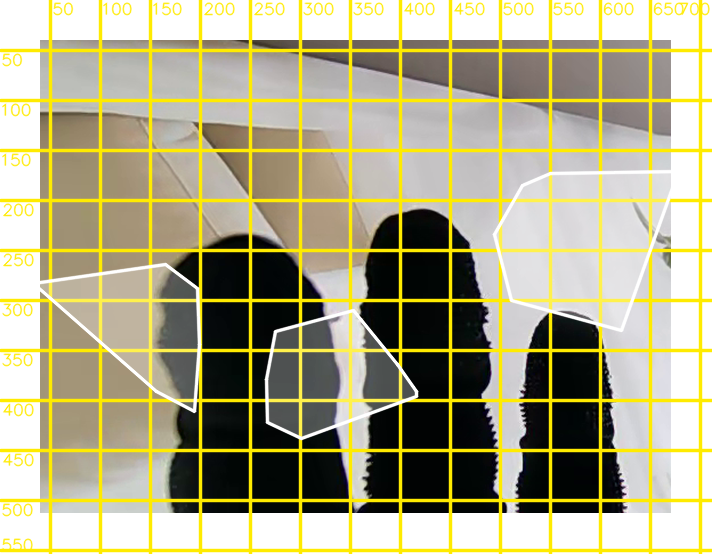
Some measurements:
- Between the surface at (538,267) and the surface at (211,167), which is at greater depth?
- It would be the surface at (538,267).
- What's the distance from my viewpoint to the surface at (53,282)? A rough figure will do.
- 38 cm, roughly.
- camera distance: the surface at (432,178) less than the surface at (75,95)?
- No.
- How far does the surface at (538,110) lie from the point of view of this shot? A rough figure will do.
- I'd estimate 68 cm.
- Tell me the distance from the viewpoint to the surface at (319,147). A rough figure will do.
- Somewhere near 51 cm.
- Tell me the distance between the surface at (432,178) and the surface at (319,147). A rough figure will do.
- They're about 11 cm apart.
